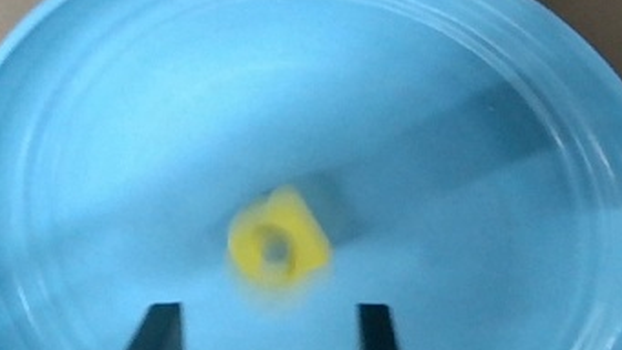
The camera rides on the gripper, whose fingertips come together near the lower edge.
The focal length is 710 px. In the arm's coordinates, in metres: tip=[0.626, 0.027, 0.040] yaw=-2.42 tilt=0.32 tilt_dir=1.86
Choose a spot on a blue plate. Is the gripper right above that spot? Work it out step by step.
Blue plate: at (86, 86)
Going straight down, the gripper lands at: (293, 247)
Offset right in the image ≈ -0.055 m
Offset up in the image ≈ 0.047 m
Image right, in the arm's axes = (cos(yaw), sin(yaw)) = (cos(-2.42), sin(-2.42)) = (-0.751, -0.661)
Image up, in the arm's axes = (-sin(yaw), cos(yaw)) = (0.661, -0.751)
Move = offset right × image right + offset up × image up = -0.055 × (-0.751, -0.661) + 0.047 × (0.661, -0.751) = (0.072, 0.001) m
Target = tip + move = (0.626, 0.027) + (0.072, 0.001) = (0.698, 0.028) m
Length of the move = √(0.072² + 0.001²) = 0.072 m
Lined up (within 0.02 m)? 0.072 ≥ 0.02, so no
